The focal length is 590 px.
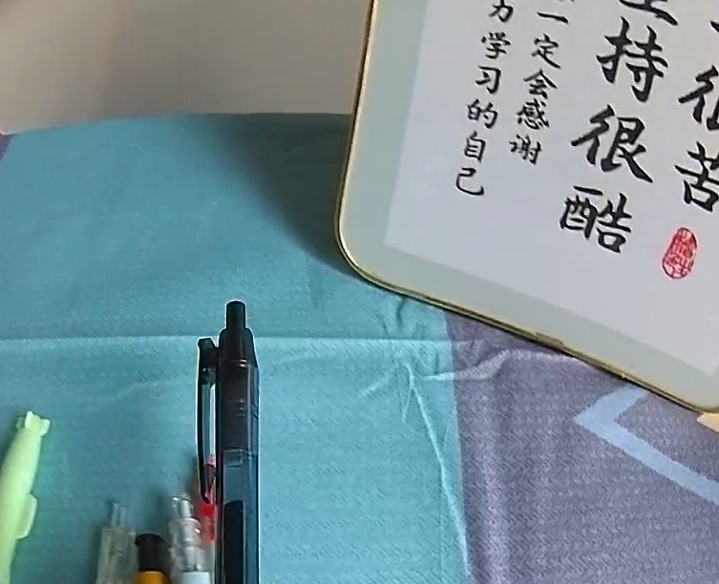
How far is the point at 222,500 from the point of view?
0.400 ft

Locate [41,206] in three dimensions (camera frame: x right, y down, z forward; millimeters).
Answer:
(-169, -56, 289)

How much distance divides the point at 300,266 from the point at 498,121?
10.7 centimetres

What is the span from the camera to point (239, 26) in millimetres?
506

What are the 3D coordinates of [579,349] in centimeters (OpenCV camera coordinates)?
(9.2, 1.9, 23.5)

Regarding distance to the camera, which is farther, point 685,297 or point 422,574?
point 685,297

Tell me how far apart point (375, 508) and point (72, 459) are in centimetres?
11.1

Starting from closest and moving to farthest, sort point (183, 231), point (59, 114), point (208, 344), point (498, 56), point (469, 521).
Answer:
point (208, 344) < point (469, 521) < point (498, 56) < point (183, 231) < point (59, 114)

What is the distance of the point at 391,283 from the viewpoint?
25.1 centimetres

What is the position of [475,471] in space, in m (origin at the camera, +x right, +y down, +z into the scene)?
(0.043, 0.061, 0.199)

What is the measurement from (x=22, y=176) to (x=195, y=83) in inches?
10.95

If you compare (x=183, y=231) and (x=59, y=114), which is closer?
(x=183, y=231)

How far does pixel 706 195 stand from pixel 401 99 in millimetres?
122

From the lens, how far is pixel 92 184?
0.989ft

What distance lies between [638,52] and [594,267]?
0.287 feet

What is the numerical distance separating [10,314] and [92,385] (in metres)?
0.065

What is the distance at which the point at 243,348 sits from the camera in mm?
148

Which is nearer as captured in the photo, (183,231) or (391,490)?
(391,490)

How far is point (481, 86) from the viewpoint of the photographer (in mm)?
214

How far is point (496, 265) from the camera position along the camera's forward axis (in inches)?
9.24

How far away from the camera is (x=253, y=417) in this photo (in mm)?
137

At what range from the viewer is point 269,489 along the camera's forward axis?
18.8 cm

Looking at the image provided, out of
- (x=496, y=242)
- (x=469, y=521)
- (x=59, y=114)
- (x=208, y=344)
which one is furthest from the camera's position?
(x=59, y=114)
